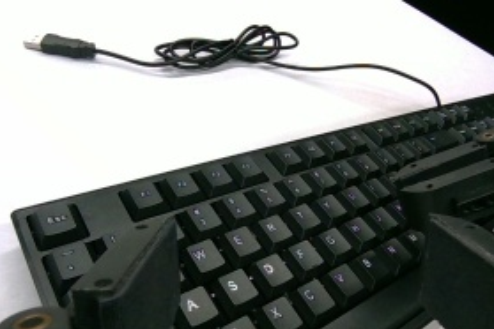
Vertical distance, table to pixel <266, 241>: 0.7 in.
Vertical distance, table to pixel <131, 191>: 0.9 in.
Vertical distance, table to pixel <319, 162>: 0.8 in.
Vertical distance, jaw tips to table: 2.8 in.
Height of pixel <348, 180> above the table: 0.8 in.
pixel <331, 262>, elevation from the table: 0.7 in.
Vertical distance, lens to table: 6.0 in.
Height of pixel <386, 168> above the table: 0.8 in.
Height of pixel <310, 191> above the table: 0.9 in.
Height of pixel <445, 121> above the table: 0.8 in.
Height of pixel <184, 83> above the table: 0.0 in.
